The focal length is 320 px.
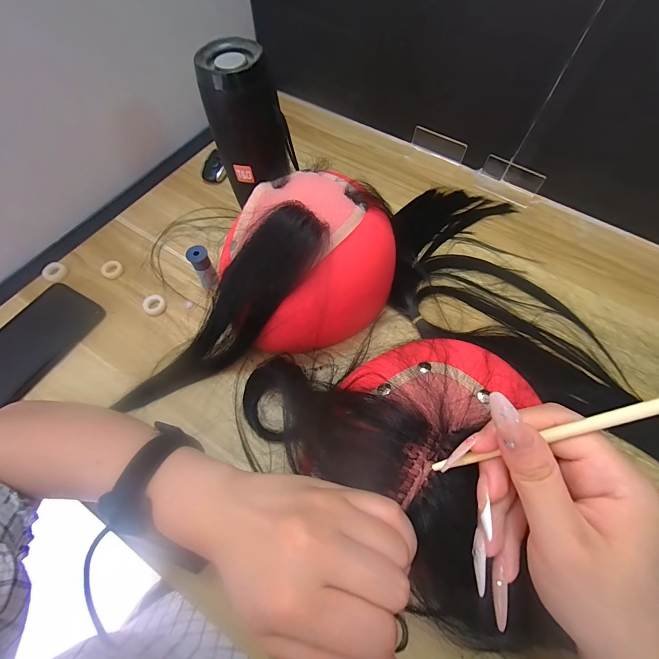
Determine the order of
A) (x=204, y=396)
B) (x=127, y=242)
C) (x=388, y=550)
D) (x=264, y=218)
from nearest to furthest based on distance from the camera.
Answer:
(x=388, y=550) → (x=264, y=218) → (x=204, y=396) → (x=127, y=242)

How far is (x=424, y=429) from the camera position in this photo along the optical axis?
197 mm

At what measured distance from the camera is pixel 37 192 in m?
0.339

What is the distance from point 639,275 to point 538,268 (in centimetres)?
12.7

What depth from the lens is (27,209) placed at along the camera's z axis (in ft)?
1.134

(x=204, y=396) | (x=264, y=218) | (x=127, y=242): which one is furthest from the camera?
(x=127, y=242)

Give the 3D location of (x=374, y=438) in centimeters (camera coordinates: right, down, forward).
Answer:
(2.9, 6.9, 20.6)

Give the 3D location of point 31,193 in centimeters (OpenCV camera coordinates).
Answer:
(-30.8, -14.1, 33.5)

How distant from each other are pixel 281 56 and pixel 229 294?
1.458 feet

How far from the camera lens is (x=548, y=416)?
0.159 metres

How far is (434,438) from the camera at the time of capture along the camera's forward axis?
0.632 ft

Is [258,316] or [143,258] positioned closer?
[258,316]

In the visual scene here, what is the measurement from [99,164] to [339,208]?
1.041 ft

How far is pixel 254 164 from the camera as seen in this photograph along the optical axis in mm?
325

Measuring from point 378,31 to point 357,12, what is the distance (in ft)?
0.128

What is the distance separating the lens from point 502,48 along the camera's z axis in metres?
0.452

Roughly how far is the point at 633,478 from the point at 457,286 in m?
0.274

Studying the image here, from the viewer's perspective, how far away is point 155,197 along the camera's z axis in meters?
0.447

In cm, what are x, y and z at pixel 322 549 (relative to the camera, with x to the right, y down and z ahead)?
(-0.3, 10.0, 14.7)

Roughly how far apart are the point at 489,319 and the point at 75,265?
500 millimetres

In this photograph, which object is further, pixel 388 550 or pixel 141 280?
pixel 141 280

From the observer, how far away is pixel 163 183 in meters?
0.463
